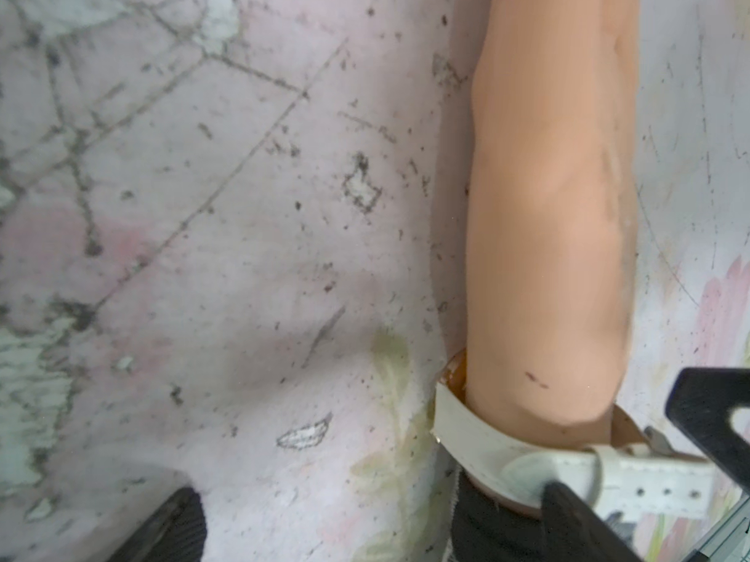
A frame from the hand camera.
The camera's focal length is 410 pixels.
Q: How distant is the strap from the gripper fingertips?
A: 2.4 inches, roughly.
